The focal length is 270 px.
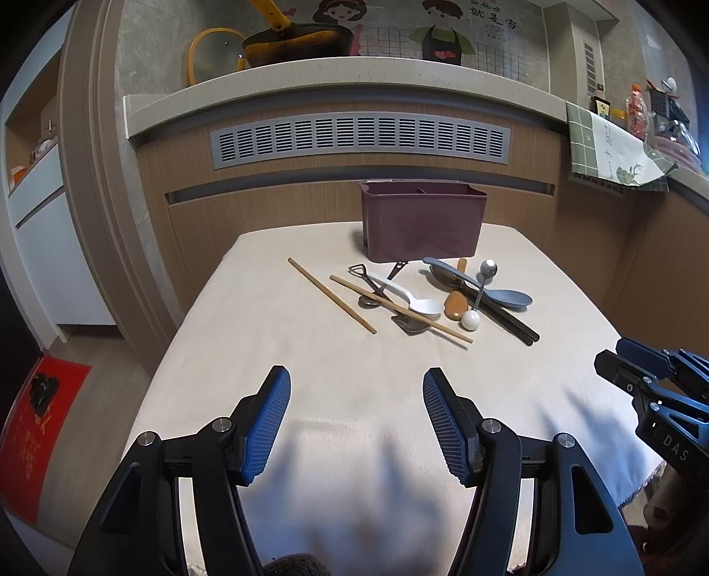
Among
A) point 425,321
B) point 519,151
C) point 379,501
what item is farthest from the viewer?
point 519,151

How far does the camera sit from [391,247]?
38.6cm

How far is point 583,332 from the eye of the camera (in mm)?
262

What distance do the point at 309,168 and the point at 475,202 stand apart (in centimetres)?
30.4

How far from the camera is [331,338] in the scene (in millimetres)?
278

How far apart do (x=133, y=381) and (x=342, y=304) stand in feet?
3.17

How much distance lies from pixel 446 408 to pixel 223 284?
367 millimetres

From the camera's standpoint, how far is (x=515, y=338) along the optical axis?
10.41 inches

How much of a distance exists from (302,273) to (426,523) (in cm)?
33.5

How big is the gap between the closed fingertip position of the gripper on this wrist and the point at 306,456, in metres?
0.10

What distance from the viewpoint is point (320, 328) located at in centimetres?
29.0

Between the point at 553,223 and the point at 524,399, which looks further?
the point at 553,223

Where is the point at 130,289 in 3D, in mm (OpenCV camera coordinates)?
(-485, -22, 441)

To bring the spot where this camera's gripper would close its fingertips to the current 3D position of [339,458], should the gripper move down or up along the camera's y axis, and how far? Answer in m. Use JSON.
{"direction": "down", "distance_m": 0.081}

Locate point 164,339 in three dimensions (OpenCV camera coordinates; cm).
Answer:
(-46.5, 9.6, 54.1)

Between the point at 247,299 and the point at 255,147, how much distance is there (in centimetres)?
30.2

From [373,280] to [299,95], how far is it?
0.36 meters

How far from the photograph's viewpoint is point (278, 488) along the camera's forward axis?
153 mm

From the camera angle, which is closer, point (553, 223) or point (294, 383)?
point (294, 383)

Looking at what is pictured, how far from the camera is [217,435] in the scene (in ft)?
0.22

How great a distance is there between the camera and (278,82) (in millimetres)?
341

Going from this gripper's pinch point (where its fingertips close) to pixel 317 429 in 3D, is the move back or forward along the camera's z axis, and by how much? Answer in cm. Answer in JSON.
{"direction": "forward", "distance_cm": 6.4}

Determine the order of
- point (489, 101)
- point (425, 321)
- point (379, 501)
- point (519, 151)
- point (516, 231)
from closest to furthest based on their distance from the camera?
point (379, 501) < point (425, 321) < point (489, 101) < point (519, 151) < point (516, 231)

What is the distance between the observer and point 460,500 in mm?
141

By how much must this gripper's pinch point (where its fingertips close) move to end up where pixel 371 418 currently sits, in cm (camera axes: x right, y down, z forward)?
(1.3, 5.9, 7.2)

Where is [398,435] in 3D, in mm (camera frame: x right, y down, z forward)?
(32, 104, 189)

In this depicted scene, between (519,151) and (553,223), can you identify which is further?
(553,223)
